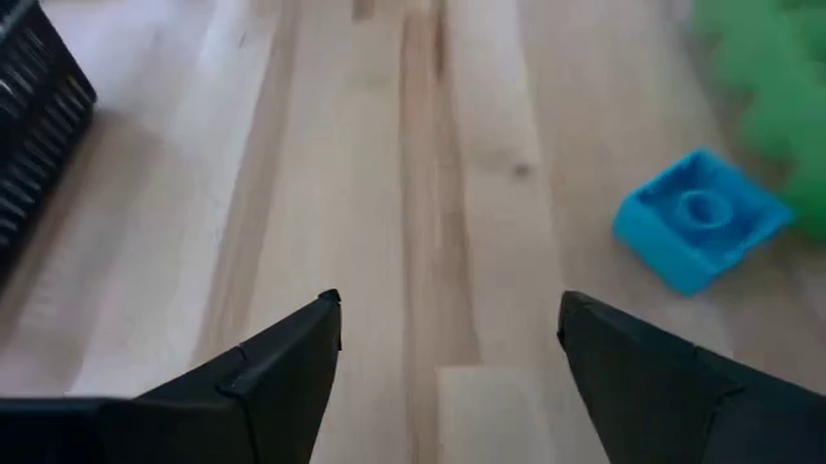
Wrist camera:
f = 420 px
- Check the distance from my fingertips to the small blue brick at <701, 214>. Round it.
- 0.08 m
